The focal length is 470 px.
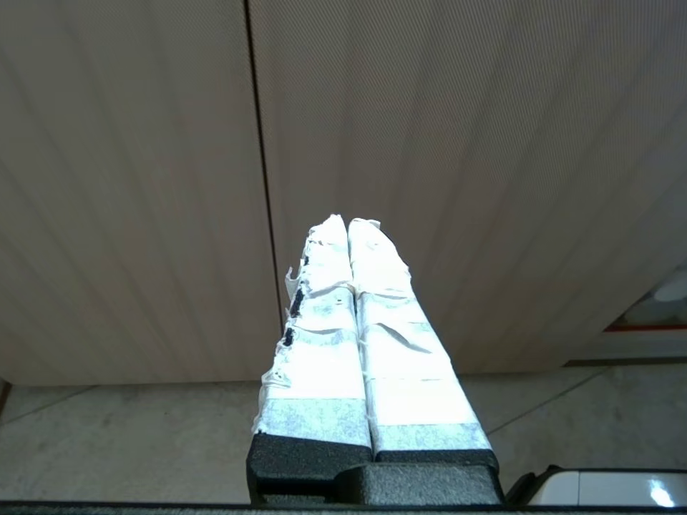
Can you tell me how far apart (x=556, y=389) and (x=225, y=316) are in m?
0.550

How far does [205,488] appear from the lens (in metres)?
0.627

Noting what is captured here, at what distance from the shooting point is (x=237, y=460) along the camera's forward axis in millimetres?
655

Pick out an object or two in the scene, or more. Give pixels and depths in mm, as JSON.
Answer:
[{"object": "pale tiled floor", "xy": [136, 443], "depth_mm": 652}]

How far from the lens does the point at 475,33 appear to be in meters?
0.264

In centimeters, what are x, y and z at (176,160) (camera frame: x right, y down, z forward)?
(-11.8, -6.8, 31.8)

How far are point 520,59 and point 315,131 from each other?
13.0cm

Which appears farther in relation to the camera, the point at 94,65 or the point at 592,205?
the point at 592,205

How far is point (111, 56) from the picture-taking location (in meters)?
0.251

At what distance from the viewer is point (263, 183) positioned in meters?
0.345

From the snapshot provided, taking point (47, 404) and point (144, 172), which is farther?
point (47, 404)

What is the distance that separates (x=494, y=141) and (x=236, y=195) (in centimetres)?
19.2

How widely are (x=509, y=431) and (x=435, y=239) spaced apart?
0.441 metres

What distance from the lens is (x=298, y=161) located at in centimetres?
33.0

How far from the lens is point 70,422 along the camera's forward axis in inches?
25.94

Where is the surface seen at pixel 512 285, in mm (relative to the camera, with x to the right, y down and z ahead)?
(176, 30, 498)

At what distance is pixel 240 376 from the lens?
655mm

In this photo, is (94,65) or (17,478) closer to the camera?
(94,65)
